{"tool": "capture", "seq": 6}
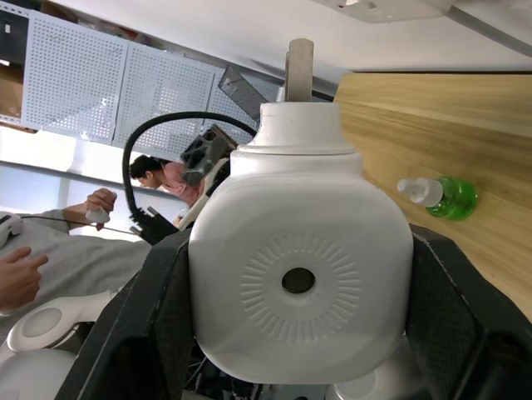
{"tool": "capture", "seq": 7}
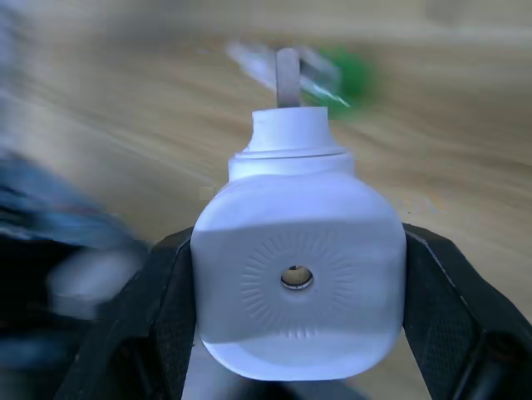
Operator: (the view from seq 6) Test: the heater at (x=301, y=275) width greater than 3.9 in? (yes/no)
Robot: No.
